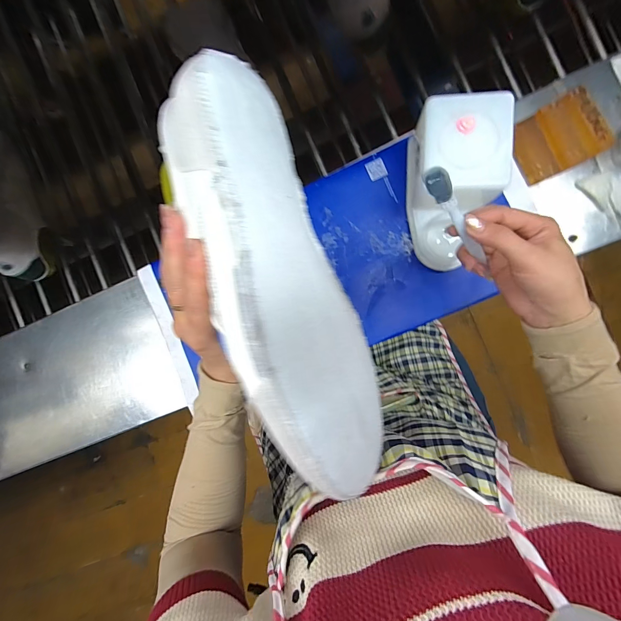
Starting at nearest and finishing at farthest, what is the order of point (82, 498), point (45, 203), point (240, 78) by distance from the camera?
point (240, 78)
point (45, 203)
point (82, 498)

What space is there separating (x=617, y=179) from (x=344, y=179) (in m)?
0.378

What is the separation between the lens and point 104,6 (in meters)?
0.619

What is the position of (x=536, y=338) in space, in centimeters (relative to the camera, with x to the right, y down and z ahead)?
(21.5, 2.7, 29.5)

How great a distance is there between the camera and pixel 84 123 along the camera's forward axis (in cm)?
73.8

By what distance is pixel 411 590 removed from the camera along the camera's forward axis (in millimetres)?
162

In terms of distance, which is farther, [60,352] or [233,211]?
[60,352]

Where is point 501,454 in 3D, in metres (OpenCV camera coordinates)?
(0.140, 0.105, 0.227)

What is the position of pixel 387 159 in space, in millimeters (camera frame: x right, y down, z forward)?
(114, -224, 461)

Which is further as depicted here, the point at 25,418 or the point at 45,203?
the point at 45,203

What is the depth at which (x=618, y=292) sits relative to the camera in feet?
3.683

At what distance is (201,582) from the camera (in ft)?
0.792

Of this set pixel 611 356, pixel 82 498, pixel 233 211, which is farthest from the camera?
pixel 82 498

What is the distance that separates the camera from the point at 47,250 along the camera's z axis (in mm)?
556

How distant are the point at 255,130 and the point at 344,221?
0.291m

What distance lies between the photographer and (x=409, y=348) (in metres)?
0.505

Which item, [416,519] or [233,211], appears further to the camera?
[416,519]

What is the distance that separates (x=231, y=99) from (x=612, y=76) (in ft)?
1.839

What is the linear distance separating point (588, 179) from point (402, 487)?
19.19 inches

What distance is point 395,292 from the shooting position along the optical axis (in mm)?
462

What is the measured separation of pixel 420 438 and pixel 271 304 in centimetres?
17.4

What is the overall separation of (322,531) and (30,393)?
0.617 metres

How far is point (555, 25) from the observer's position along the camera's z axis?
0.616 m
